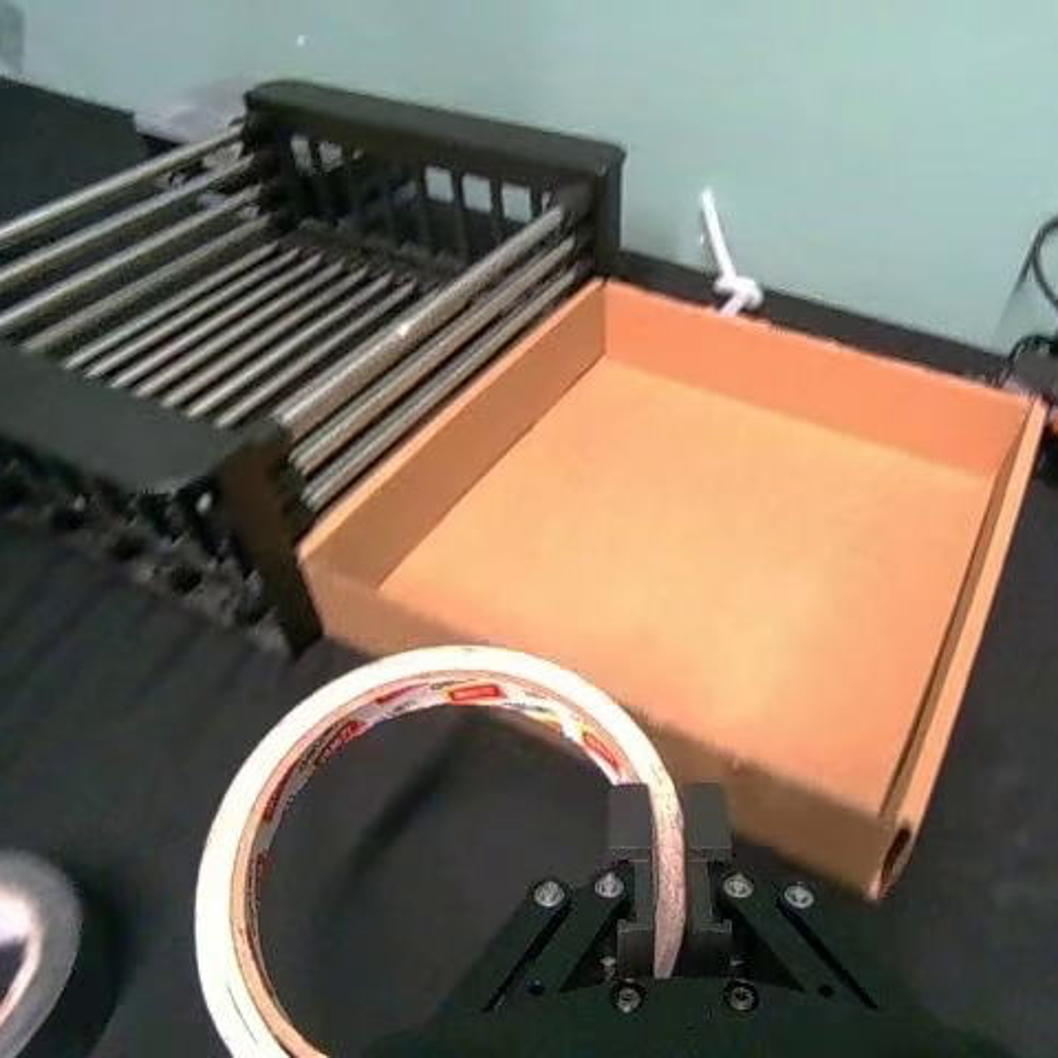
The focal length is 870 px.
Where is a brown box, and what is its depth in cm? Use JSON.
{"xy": [741, 519], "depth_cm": 34.0}
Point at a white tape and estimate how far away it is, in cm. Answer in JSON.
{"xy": [486, 677], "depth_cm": 19.5}
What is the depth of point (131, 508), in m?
0.318
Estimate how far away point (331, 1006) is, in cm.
21.5
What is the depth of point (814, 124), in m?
0.416
